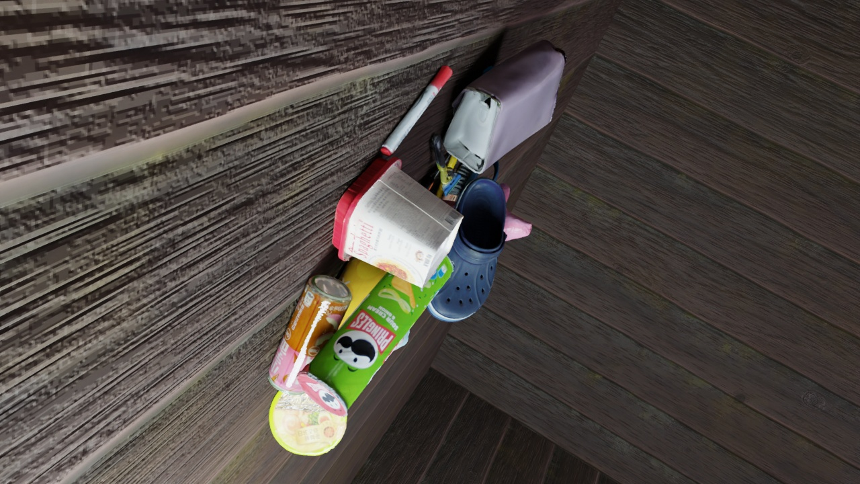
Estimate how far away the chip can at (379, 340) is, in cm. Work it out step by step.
Edges: (445, 257), (336, 392)
True span across the view ≈ 21.2 cm
Span in the image = √((445 − 336)² + (392 − 257)²) = 174 px
Focal length ≈ 620 px
Distance from the camera = focal length × true span / span in the image = 620 × 21.2 / 174 = 75.5 cm
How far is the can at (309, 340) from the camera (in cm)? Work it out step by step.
Edges: (335, 277), (281, 391)
True span across the view ≈ 15.4 cm
Span in the image = √((335 − 281)² + (391 − 277)²) = 126 px
Distance from the camera = focal length × true span / span in the image = 620 × 15.4 / 126 = 75.8 cm
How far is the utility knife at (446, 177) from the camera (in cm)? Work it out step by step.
Edges: (449, 156), (445, 199)
True span across the view ≈ 7.8 cm
Span in the image = √((449 − 445)² + (199 − 156)²) = 43 px
Distance from the camera = focal length × true span / span in the image = 620 × 7.8 / 43 = 112.5 cm
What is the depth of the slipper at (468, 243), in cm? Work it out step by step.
Edges: (493, 180), (452, 321)
True span across the view ≈ 24.0 cm
Span in the image = √((493 − 452)² + (321 − 180)²) = 147 px
Distance from the camera = focal length × true span / span in the image = 620 × 24.0 / 147 = 101.2 cm
